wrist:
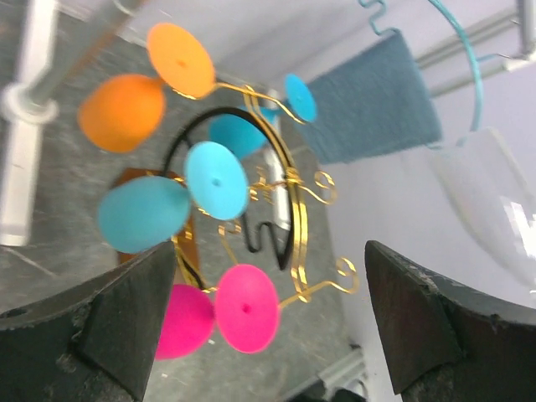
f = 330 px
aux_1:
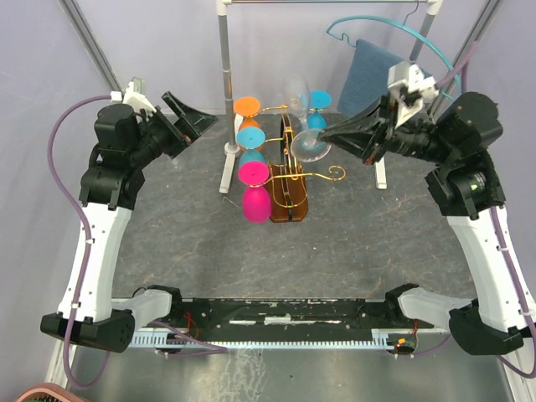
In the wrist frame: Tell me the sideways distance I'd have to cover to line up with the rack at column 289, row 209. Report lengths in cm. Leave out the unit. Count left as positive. -2.2
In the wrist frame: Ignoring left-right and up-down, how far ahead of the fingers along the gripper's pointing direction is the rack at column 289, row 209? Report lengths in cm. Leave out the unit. 14.6
